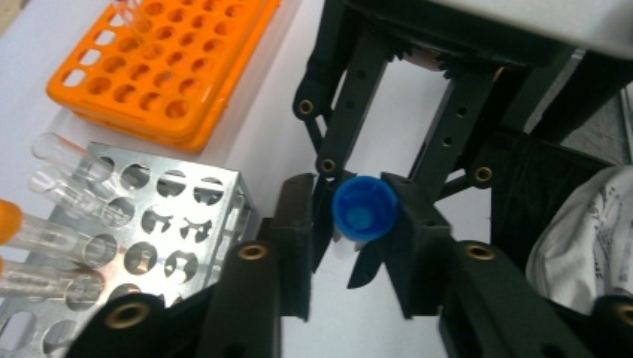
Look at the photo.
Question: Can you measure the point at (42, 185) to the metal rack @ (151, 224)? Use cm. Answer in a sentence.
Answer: A string stretched from the point at (42, 185) to the metal rack @ (151, 224) would measure 5.5 cm.

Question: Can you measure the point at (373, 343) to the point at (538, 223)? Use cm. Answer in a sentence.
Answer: A string stretched from the point at (373, 343) to the point at (538, 223) would measure 27.9 cm.

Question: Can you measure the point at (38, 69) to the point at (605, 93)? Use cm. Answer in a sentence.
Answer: A string stretched from the point at (38, 69) to the point at (605, 93) would measure 68.0 cm.

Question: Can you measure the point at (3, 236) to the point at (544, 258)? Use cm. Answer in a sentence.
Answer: A string stretched from the point at (3, 236) to the point at (544, 258) would measure 43.8 cm.

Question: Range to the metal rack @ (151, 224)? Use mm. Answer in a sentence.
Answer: From where the picture was taken, the metal rack @ (151, 224) is about 191 mm away.

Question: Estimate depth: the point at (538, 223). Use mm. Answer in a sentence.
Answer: The distance from the camera to the point at (538, 223) is 389 mm.

